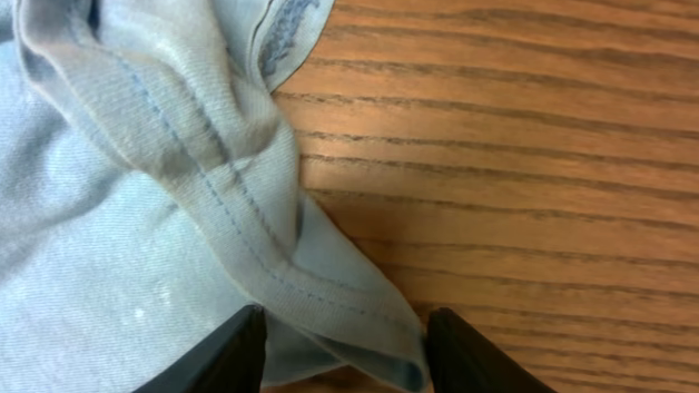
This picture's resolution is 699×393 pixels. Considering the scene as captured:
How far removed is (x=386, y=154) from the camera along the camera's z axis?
0.109 metres

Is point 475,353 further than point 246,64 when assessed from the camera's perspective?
No

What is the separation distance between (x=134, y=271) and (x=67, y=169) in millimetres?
33

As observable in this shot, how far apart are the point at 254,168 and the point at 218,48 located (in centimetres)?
2.8

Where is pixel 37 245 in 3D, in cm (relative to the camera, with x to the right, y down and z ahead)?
(-9.1, 1.4, 10.3)

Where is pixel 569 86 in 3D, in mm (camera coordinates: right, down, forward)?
(69, -34, 112)

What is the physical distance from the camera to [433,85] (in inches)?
4.35

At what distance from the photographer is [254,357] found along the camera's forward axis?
0.086m

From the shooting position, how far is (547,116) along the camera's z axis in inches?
4.40

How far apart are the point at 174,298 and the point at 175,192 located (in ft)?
0.140

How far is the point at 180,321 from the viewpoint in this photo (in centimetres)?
10.5

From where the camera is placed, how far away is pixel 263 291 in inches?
3.72

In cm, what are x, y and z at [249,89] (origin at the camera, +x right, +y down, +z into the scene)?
(-2.5, -2.6, 8.8)

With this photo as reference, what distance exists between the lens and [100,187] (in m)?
0.102

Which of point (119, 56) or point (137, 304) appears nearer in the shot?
point (119, 56)

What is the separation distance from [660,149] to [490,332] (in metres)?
0.078

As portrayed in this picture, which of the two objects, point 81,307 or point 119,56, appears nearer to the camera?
point 119,56

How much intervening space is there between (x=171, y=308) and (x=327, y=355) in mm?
47

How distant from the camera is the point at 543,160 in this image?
0.365 feet

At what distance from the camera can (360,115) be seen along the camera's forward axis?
109mm

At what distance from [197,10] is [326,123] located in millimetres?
44
